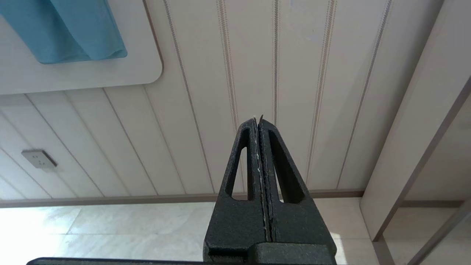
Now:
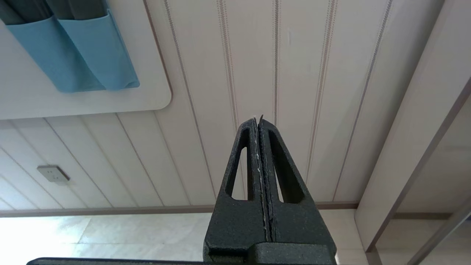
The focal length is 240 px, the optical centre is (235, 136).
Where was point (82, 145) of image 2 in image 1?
[69, 126]
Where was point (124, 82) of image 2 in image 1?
[109, 50]
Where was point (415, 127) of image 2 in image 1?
[429, 100]
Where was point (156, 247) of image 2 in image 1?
[149, 238]
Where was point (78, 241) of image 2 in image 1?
[67, 232]
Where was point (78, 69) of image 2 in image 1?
[58, 33]
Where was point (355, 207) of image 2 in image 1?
[360, 196]
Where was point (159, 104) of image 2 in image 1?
[149, 78]
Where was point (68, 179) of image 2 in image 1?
[55, 165]
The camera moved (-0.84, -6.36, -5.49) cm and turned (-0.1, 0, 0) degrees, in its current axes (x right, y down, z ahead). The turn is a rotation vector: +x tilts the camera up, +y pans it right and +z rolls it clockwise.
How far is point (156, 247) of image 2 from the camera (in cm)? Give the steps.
In image 1: (149, 238)
Lens distortion: small
Without the rotation = (149, 238) rotated by (0.1, 0, 0) degrees = (149, 238)
Shift in y = 238 − 247 = -9 px, too small to triangulate
Depth by eye ≈ 97.3 cm
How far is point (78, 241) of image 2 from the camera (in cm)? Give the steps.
In image 1: (67, 232)
Lens distortion: small
Without the rotation = (67, 232) rotated by (0.1, 0, 0) degrees = (67, 232)
Shift in x = 67 − 78 = -11 px
Pixels from centre = 67 − 235 = -168 px
Depth = (focal length × move right − pixels from centre × move ahead) / shift = (240 × (-0.84) − (-168) × (-5.49)) / (-11) = (-201.6 − 922.32) / (-11) = -1123.92 / (-11) = 102.2 cm
